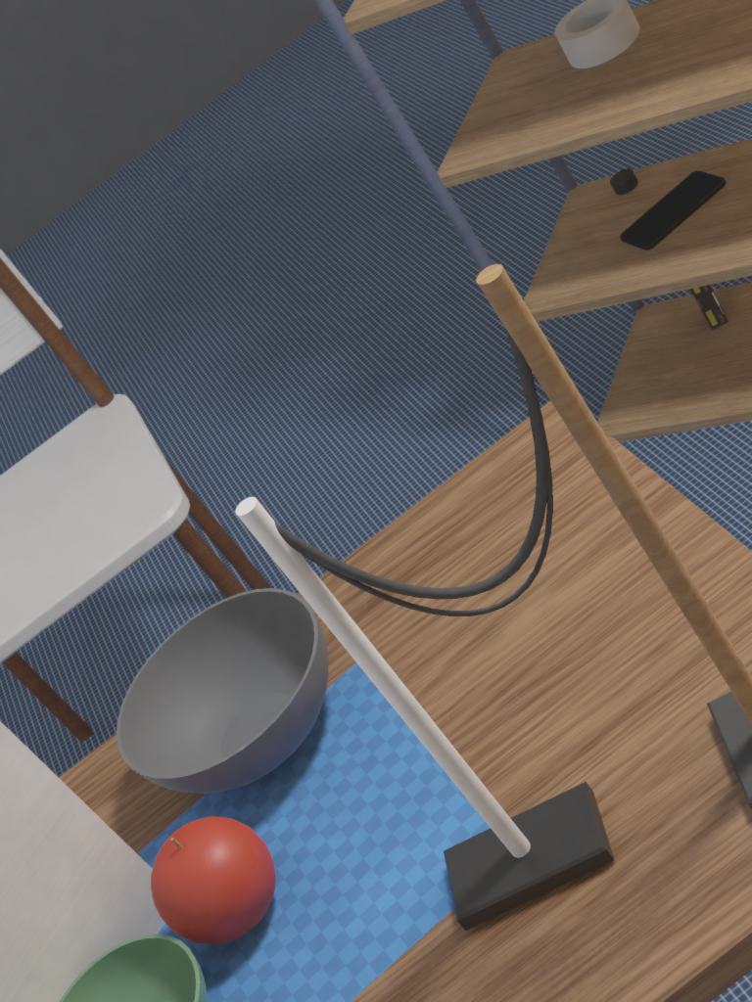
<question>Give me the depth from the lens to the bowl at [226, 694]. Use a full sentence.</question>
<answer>Looking through the camera, the bowl at [226, 694] is about 1.30m away.</answer>
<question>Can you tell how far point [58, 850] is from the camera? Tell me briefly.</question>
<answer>Point [58, 850] appears at a camera distance of 1.10m.</answer>
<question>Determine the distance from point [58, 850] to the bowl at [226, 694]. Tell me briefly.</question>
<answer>Straight-line distance, point [58, 850] to the bowl at [226, 694]: 0.23m.</answer>
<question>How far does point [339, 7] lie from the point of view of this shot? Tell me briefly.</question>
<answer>Point [339, 7] lies at roughly 4.58m from the camera.</answer>
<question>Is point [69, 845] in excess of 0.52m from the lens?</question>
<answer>yes</answer>
